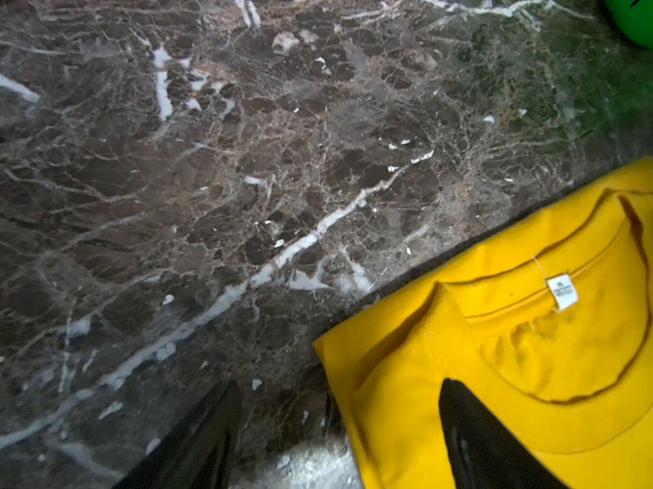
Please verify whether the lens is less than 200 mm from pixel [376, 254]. yes
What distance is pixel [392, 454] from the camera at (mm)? 121 mm
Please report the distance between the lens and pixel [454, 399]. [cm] 9 cm
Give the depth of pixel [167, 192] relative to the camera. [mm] 136 mm
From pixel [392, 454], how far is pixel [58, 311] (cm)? 15 cm
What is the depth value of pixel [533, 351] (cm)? 14 cm
